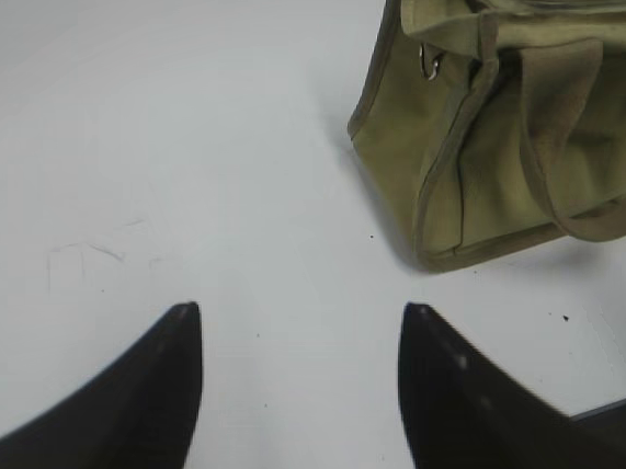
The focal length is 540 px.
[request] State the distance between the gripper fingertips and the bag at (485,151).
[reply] 0.212 m
